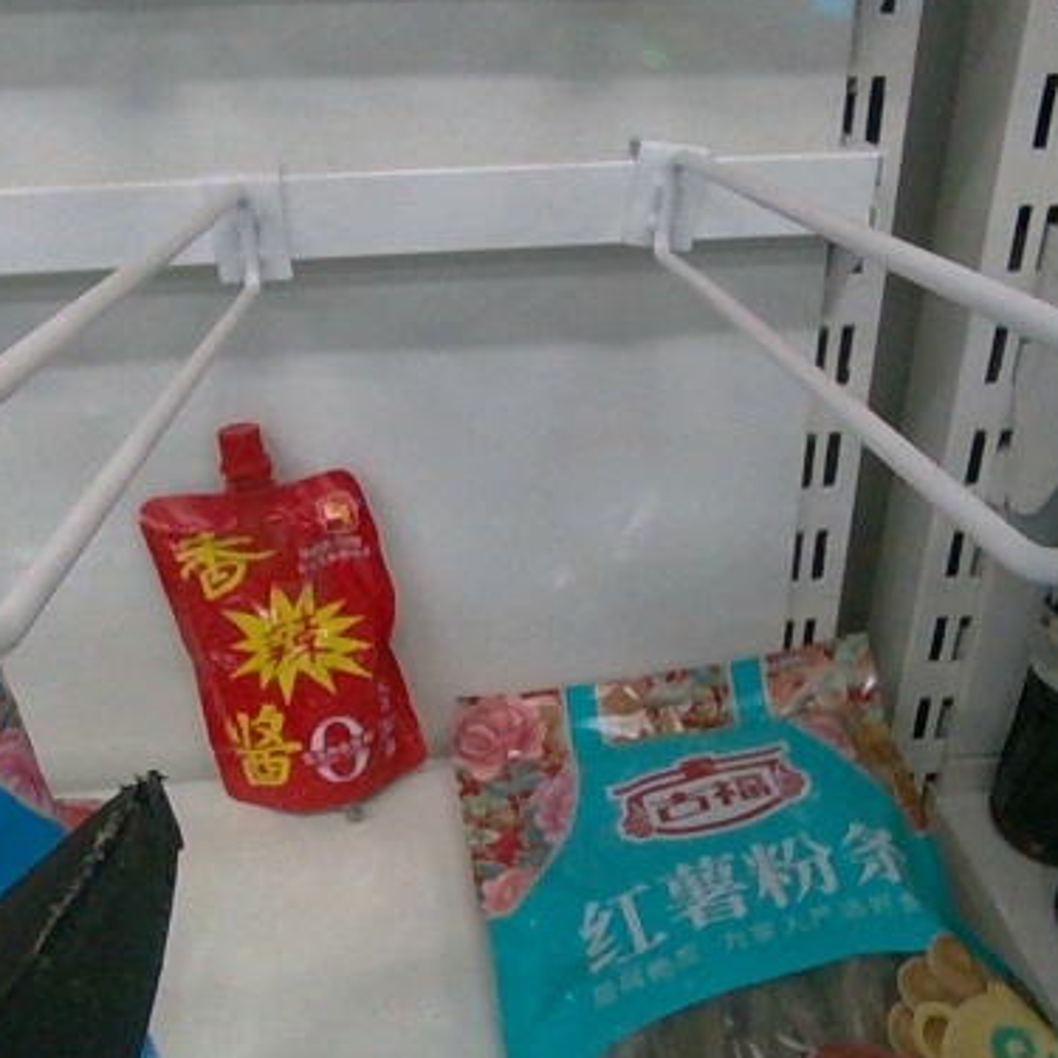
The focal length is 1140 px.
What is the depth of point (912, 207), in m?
0.475
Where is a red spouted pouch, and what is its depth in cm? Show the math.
Position in the image: (277, 588)
Opposite edges: (186, 648), (390, 582)
Size in the image = √((390 - 186)² + (648 - 582)²) = 214 px
True size ≈ 9.1 cm
Distance from the camera = focal length × true size / size in the image = 1140 × 9.1 / 214 = 48.5 cm
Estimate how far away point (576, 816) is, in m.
0.474
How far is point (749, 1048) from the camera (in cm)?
35.7
